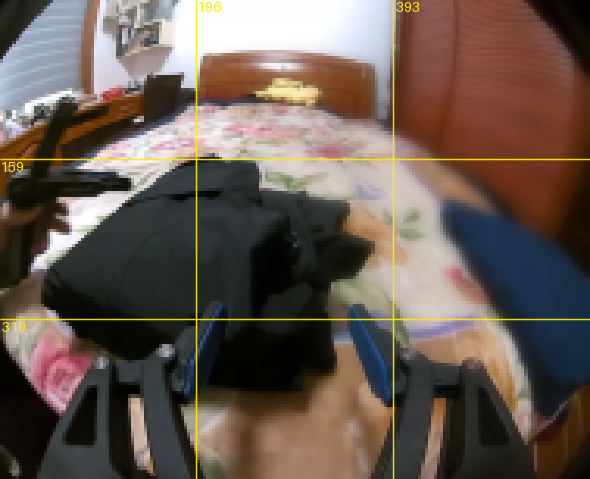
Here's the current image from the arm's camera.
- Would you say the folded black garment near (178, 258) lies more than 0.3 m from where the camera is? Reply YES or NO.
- NO.
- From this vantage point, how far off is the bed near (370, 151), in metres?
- Approximately 0.723 m.
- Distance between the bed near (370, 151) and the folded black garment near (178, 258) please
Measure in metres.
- Approximately 0.733 m.
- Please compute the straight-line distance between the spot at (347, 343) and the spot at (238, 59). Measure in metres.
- Approximately 2.168 m.
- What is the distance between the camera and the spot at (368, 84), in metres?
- Approximately 1.584 m.
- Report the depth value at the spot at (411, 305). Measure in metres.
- Approximately 0.232 m.
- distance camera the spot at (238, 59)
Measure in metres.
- Approximately 1.525 m.
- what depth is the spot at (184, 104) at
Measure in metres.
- Approximately 1.528 m.
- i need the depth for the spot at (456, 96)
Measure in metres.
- Approximately 0.668 m.
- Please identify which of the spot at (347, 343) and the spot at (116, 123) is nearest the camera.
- The spot at (347, 343).
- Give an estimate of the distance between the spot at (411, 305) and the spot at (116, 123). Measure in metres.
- Approximately 2.092 m.
